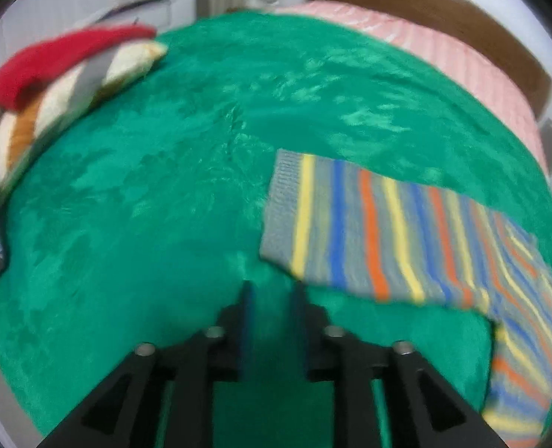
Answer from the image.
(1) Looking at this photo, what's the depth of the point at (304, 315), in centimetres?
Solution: 9.2 cm
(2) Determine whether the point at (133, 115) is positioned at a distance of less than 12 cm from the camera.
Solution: No
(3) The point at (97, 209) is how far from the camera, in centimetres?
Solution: 13.6 cm
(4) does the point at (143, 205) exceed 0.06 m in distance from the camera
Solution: Yes
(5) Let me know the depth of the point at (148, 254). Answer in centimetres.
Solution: 12.7 cm
